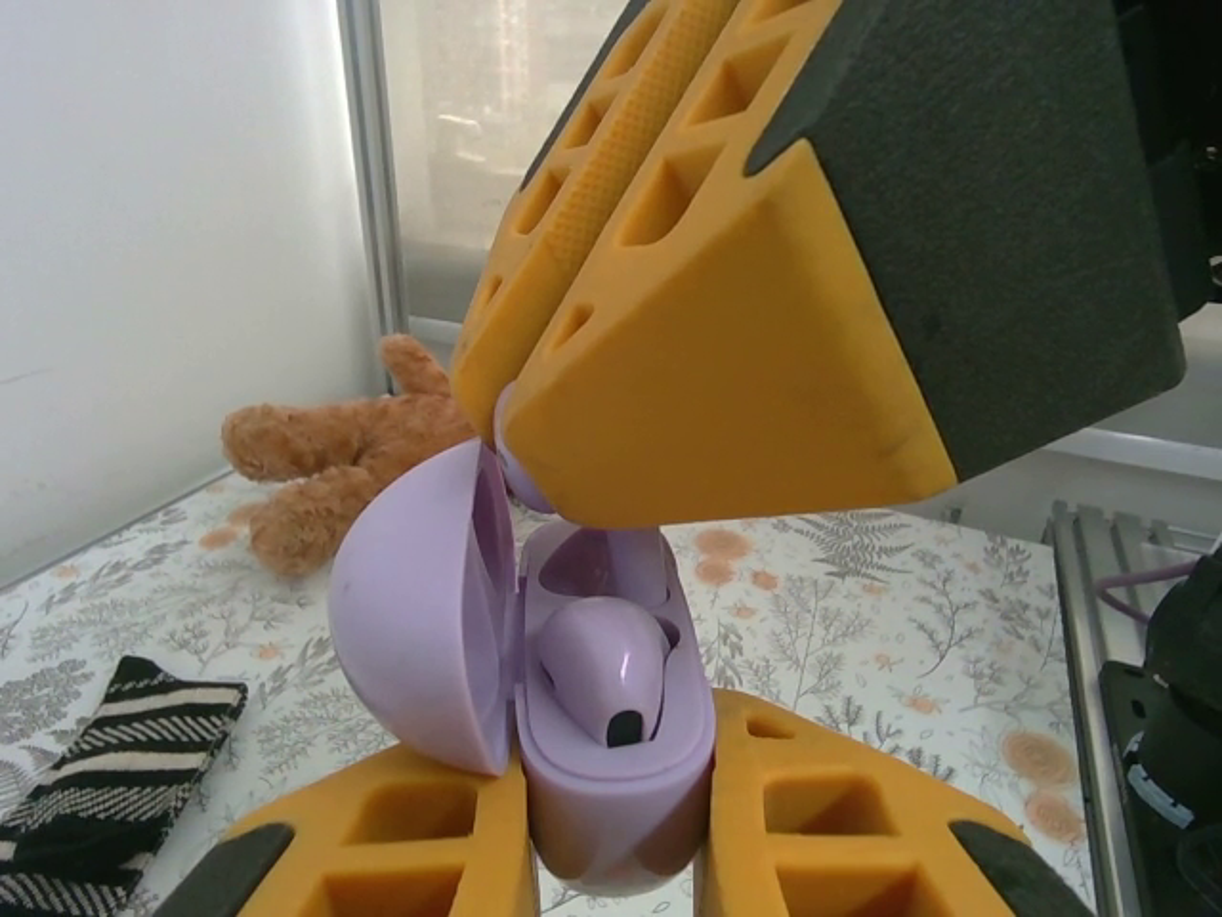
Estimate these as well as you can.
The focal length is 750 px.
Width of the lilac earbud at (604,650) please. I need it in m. 0.013
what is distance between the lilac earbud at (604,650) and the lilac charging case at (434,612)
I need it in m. 0.017
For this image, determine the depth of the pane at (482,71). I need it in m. 0.787
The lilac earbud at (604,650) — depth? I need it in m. 0.074
